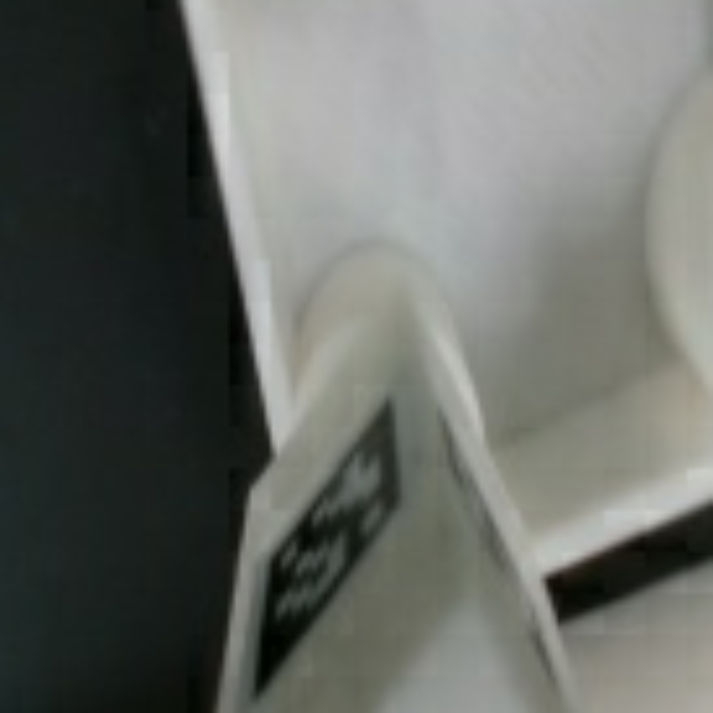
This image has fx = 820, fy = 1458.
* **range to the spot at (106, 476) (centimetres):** 15.9
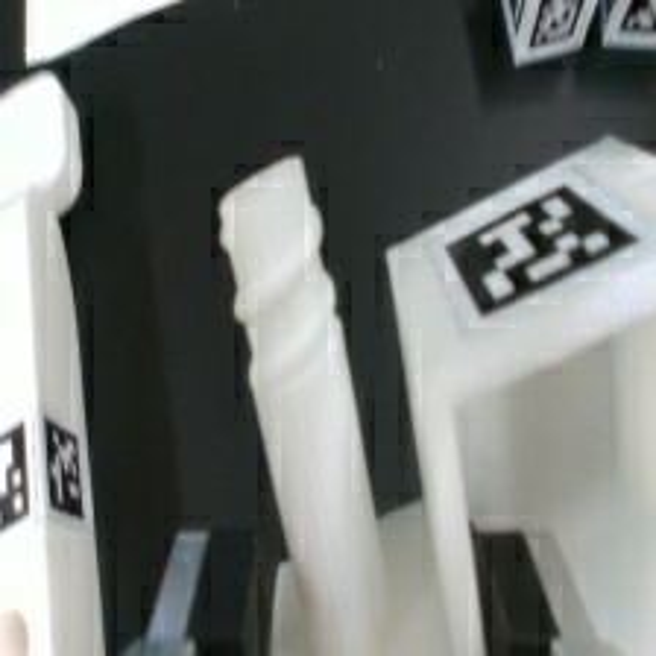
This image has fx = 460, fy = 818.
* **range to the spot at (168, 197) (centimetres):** 21.1
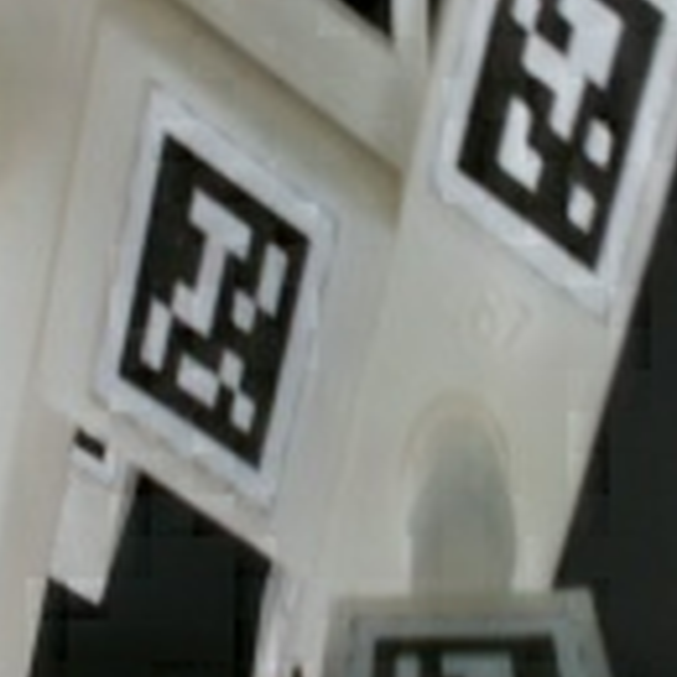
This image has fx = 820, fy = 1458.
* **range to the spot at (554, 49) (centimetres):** 10.2
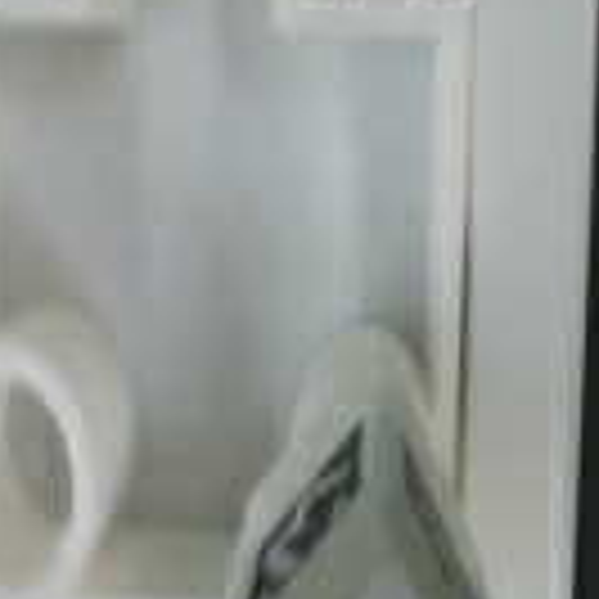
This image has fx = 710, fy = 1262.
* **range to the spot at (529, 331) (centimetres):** 12.8
